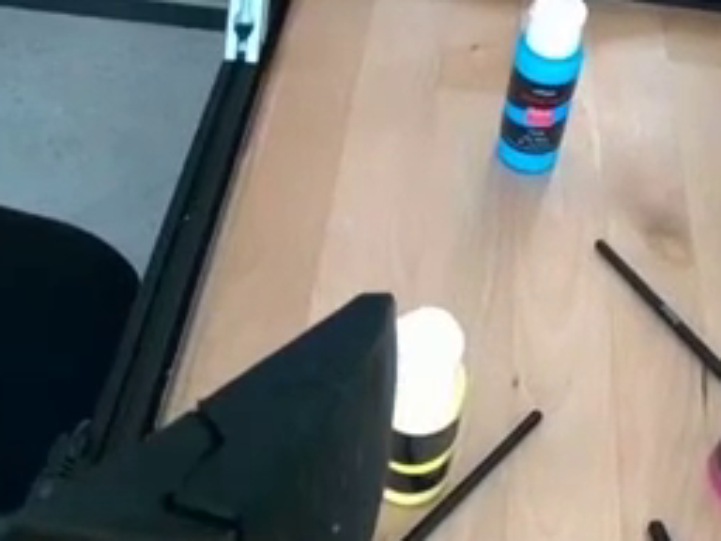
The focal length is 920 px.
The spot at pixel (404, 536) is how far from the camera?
14.6 in

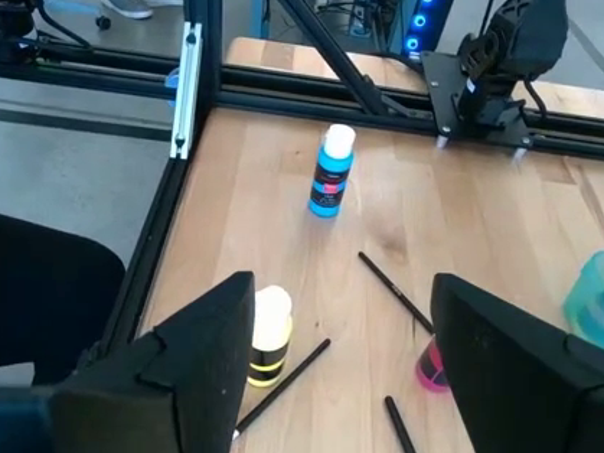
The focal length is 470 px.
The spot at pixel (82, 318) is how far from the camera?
23.8 in

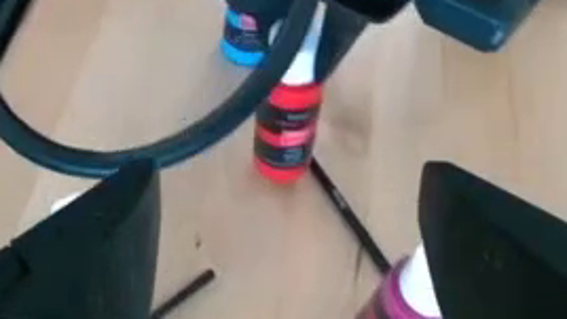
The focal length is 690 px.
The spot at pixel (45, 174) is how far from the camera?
15.1 in

